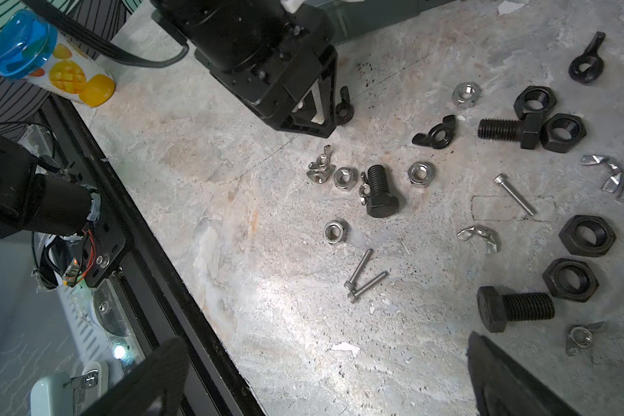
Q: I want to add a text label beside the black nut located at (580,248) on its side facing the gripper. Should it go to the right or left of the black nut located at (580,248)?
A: left
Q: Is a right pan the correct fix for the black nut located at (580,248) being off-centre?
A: yes
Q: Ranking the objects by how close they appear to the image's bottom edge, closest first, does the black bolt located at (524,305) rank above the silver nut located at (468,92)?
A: yes
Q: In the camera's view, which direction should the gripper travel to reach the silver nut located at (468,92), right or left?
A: right
